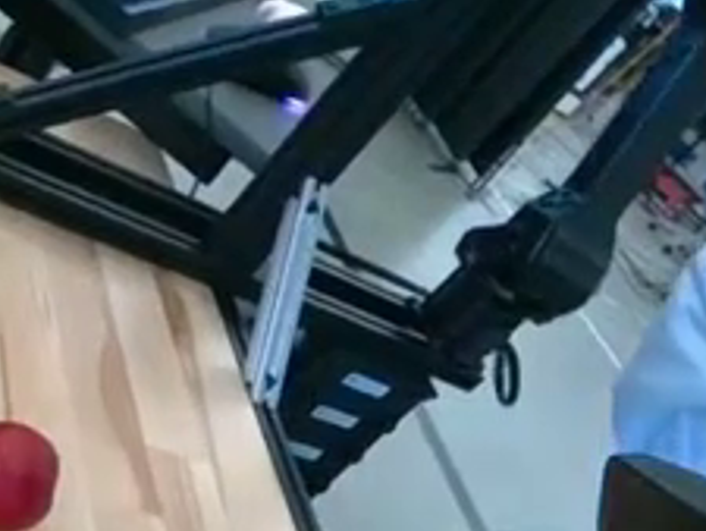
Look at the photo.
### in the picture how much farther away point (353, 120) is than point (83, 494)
18.9 cm.

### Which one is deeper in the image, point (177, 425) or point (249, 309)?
Point (249, 309).

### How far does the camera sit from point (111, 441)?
51.0 cm.

